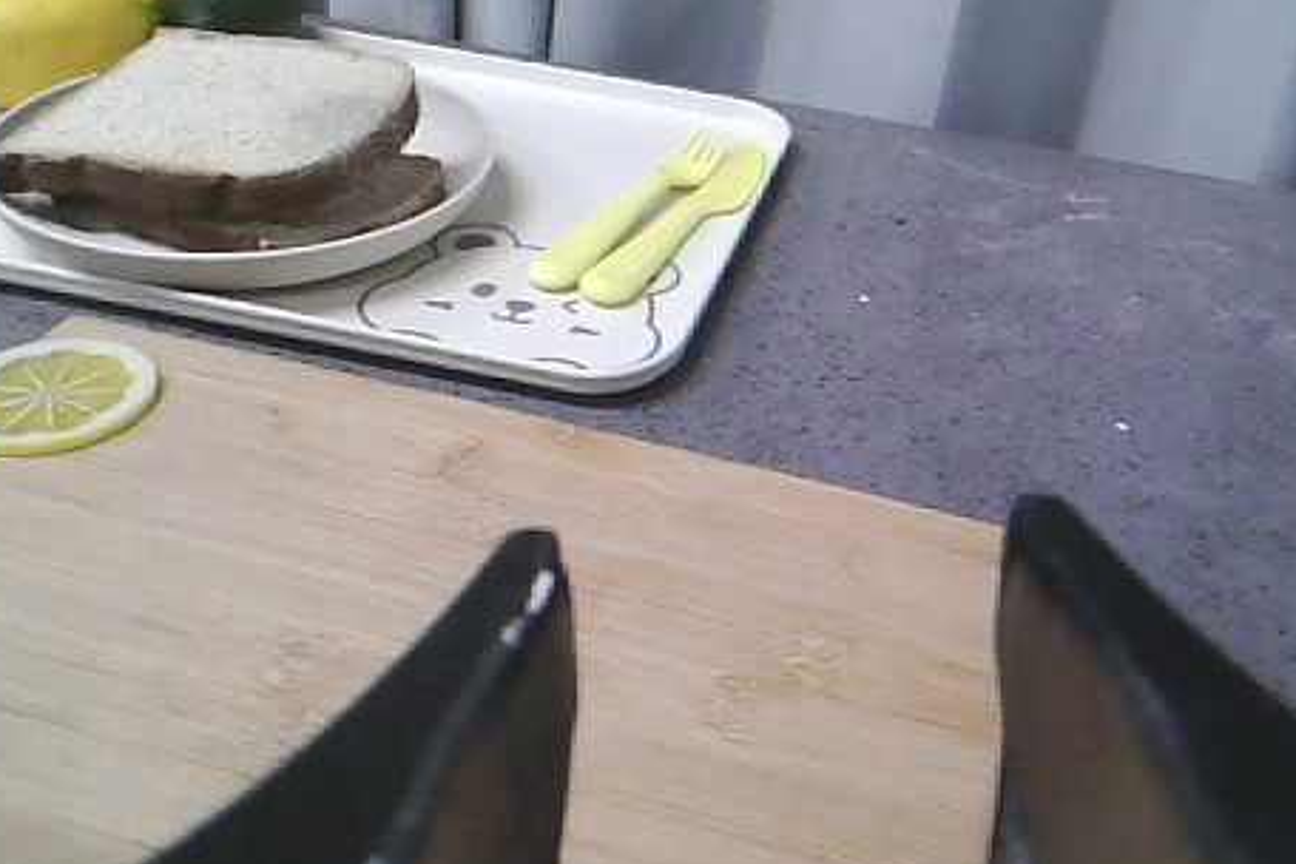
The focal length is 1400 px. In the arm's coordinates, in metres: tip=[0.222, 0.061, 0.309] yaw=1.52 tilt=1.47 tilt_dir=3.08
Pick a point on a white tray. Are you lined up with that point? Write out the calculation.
White tray: pixel (453, 302)
Where the gripper would land if lowered vertically: below the image
Offset right in the image ≈ -0.115 m
Offset up in the image ≈ 0.378 m
Image right, in the arm's axes = (cos(yaw), sin(yaw)) = (cos(1.52), sin(1.52)) = (0.051, 0.999)
Image up, in the arm's axes = (-sin(yaw), cos(yaw)) = (-0.999, 0.051)
Move = offset right × image right + offset up × image up = -0.115 × (0.051, 0.999) + 0.378 × (-0.999, 0.051) = (-0.383, -0.096) m
Target = tip + move = (0.222, 0.061) + (-0.383, -0.096) = (-0.161, -0.035) m
Distance to move = √((-0.383)² + (-0.096)²) = 0.395 m
Lined up (within 0.02 m)? 0.395 ≥ 0.02, so no
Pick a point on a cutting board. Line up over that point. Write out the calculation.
Cutting board: pixel (117, 623)
Where the gripper would land if lowered vertically: below the image
Offset right in the image ≈ -0.161 m
Offset up in the image ≈ 0.187 m
Image right, in the arm's axes = (cos(yaw), sin(yaw)) = (cos(1.52), sin(1.52)) = (0.051, 0.999)
Image up, in the arm's axes = (-sin(yaw), cos(yaw)) = (-0.999, 0.051)
Move = offset right × image right + offset up × image up = -0.161 × (0.051, 0.999) + 0.187 × (-0.999, 0.051) = (-0.195, -0.151) m
Target = tip + move = (0.222, 0.061) + (-0.195, -0.151) = (0.027, -0.090) m
Distance to move = √((-0.195)² + (-0.151)²) = 0.247 m
Lined up before the move (within 0.02 m)? 0.247 ≥ 0.02, so no
